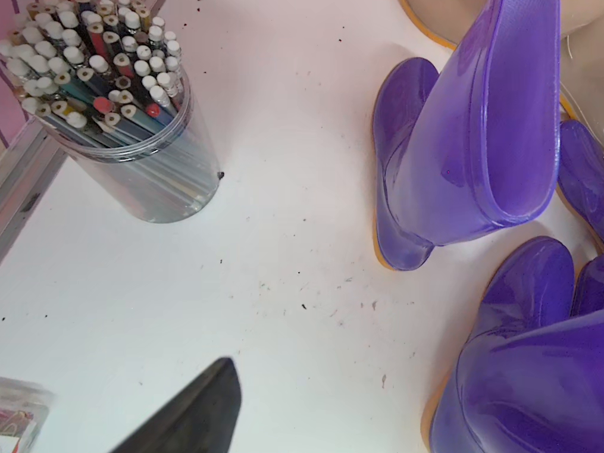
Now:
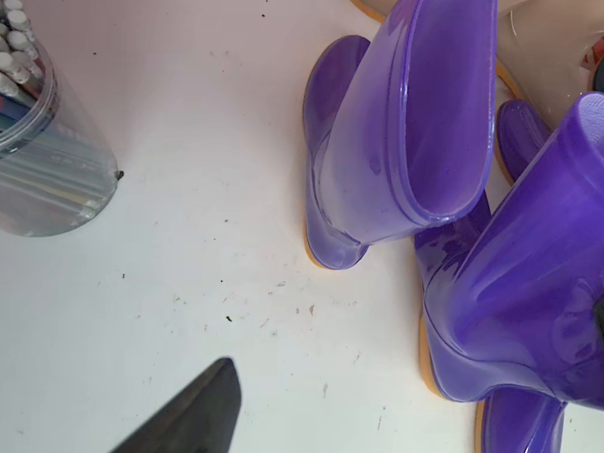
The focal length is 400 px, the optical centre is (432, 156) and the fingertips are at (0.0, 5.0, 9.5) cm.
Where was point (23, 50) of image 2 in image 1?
[174, 71]
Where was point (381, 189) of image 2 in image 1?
[459, 193]
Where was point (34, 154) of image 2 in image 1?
[170, 153]
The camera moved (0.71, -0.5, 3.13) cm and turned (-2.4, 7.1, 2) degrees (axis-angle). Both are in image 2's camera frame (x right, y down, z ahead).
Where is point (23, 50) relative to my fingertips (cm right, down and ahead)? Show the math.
Same point in image 1: (174, 71)
Lens distortion: small
Corrected for the turn = (174, 71) rotated by (2.4, -7.1, -2) degrees = (91, 55)
Shift in x = 91 - 23 = 68 px
Pixels from centre = 91 - 432 = -341 px
Depth = (focal length * move right - pixels from centre * move ahead) / shift = (400 * 0.71 - (-341) * 3.13) / 68 = (284 - (-1067.33)) / 68 = 1351.33 / 68 = 19.9 cm
Right of the camera: about -20.4 cm
Down from the camera: about -5.0 cm
From the fingertips = (right, down, depth) - fingertips = (-20.4, -5.0, 19.9) - (0.0, 5.0, 9.5) = (-20.4, -10.0, 10.4) cm
If I closed now, would that point be between the fingertips? no
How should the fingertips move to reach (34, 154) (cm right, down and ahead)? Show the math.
Same point in image 1: (170, 153)
Lens distortion: small
Corrected for the turn = (170, 153) rotated by (2.4, -7.1, -2) degrees = (92, 146)
Shift in x = 92 - 34 = 58 px
Pixels from centre = 92 - 432 = -340 px
Depth = (focal length * move right - pixels from centre * move ahead) / shift = (400 * 0.71 - (-340) * 3.13) / 58 = (284 - (-1064.2)) / 58 = 1348.2 / 58 = 23.2 cm
Right of the camera = (x - centre x) * depth / focal length = (34 - 432) * 23.2 / 400 = -23.1 cm
Down from the camera = (y - centre y) * depth / focal length = (154 - 156) * 23.2 / 400 = -0.1 cm
From the fingertips = (right, down, depth) - fingertips = (-23.1, -0.1, 23.2) - (0.0, 5.0, 9.5) = (-23.1, -5.1, 13.7) cm
If I closed now, would that point be between the fingertips? no
